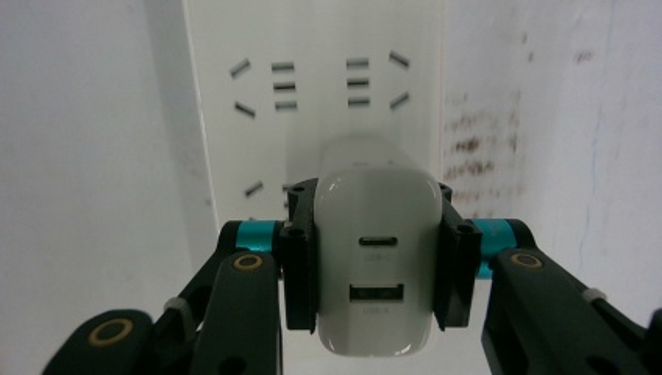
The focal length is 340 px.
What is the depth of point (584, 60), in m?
0.144
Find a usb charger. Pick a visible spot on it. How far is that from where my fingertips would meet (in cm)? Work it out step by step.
Where the fingertips would meet: at (357, 206), depth ≈ 11.2 cm
Usb charger: at (373, 258), depth ≈ 8.3 cm
Forward = object depth - fingertip depth = 8.3 - 11.2 = -2.9 cm
Right of the fingertips ≈ 0.2 cm
Down from the fingertips ≈ 1.1 cm
Distance = sqrt(forward^2 + right^2 + down^2) = sqrt((-2.9)^2 + 0.2^2 + 1.1^2) = 3.1 cm
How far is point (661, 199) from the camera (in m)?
0.161
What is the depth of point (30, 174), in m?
0.148
